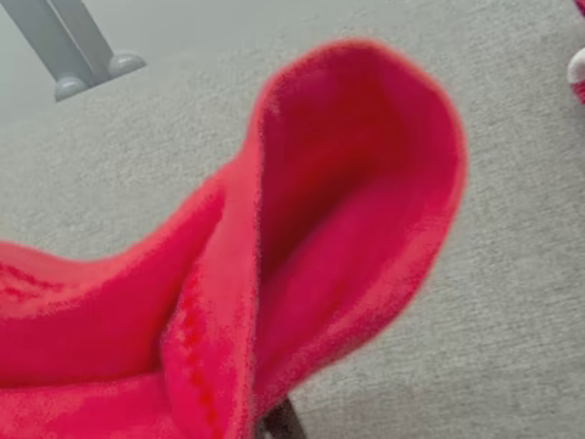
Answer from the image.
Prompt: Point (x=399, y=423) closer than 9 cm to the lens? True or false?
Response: false

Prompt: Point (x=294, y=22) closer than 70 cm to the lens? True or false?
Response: true

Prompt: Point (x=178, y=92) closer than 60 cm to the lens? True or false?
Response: true

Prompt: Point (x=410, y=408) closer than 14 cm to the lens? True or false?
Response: false

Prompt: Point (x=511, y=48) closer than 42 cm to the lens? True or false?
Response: true

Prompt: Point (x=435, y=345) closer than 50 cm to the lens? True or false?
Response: true

